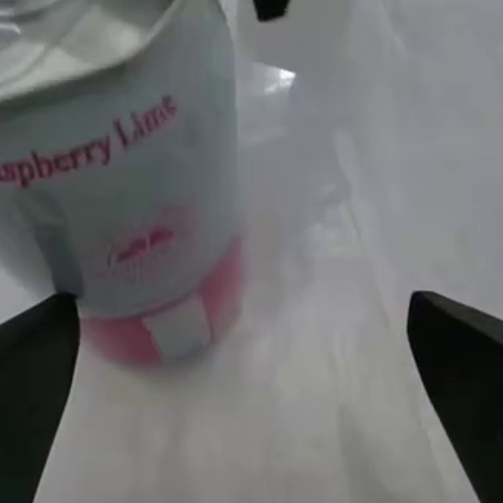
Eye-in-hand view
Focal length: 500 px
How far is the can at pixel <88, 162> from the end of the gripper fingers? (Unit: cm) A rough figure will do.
5 cm
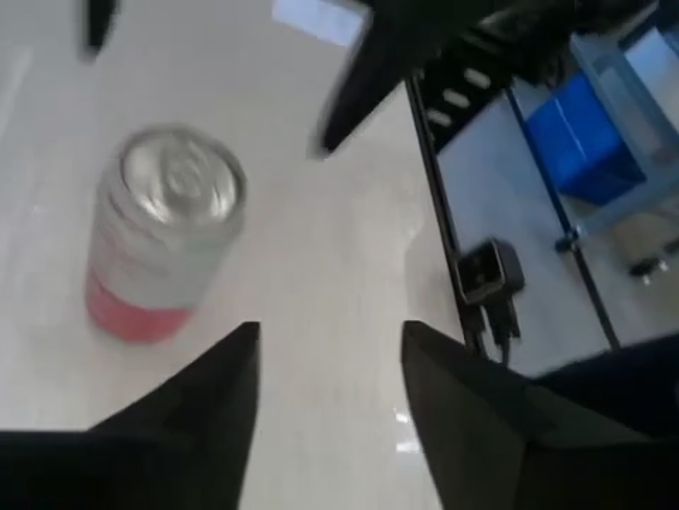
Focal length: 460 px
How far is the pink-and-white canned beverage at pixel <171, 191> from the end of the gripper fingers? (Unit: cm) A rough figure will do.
11 cm
